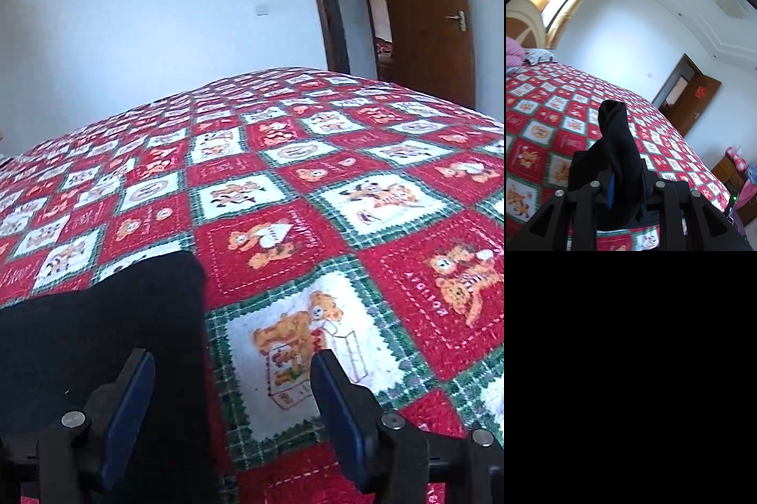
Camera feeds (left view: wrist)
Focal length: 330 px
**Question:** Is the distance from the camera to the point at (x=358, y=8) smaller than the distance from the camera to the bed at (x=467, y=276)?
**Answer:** No

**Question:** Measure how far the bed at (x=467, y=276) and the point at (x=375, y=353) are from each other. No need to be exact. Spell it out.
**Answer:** Seven centimetres

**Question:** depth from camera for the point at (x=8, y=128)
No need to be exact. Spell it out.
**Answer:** One hundred eighty-six centimetres

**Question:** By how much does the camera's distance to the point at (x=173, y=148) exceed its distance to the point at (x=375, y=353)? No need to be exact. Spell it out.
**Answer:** Forty centimetres

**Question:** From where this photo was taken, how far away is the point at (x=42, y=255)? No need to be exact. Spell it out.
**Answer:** Thirty-three centimetres

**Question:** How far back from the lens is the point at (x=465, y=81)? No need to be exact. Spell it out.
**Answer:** One hundred seventy-five centimetres

